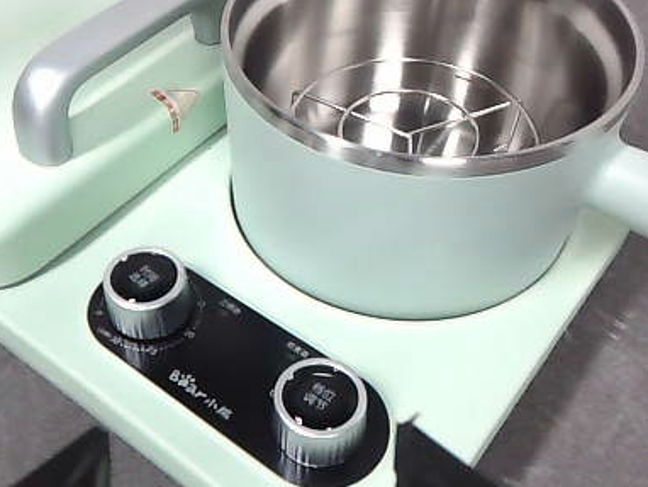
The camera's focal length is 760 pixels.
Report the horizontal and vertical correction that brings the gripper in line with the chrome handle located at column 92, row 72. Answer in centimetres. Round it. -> 6cm to the left and 3cm up, then it's aligned.
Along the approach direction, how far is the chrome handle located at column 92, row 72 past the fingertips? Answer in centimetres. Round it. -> 21cm or so.
